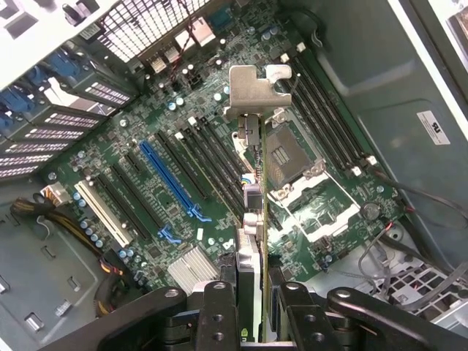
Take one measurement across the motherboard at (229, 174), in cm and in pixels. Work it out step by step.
Actual size ~ 30.7 cm
Edge pixels: (120, 258), (337, 92)
Size in pixels = sqrt((337 - 120)**2 + (258 - 92)**2) = 273 px
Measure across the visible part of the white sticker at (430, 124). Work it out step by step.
Actual size ~ 3.0 cm
Edge pixels: (423, 112), (443, 144)
Size in pixels = sqrt((443 - 423)**2 + (144 - 112)**2) = 38 px
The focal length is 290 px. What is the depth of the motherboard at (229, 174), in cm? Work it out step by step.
Distance from the camera = focal length * actual size / size in pixels = 290 * 30.7 / 273 = 32.6 cm
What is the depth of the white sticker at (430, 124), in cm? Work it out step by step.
Distance from the camera = focal length * actual size / size in pixels = 290 * 3.0 / 38 = 22.9 cm
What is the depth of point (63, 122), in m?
0.247
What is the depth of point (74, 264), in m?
0.292
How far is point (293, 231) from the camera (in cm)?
33.4
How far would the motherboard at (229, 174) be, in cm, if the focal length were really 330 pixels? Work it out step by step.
Distance from the camera = focal length * actual size / size in pixels = 330 * 30.7 / 273 = 37.1 cm
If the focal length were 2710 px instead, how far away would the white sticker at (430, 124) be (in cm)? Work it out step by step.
Distance from the camera = focal length * actual size / size in pixels = 2710 * 3.0 / 38 = 213.9 cm
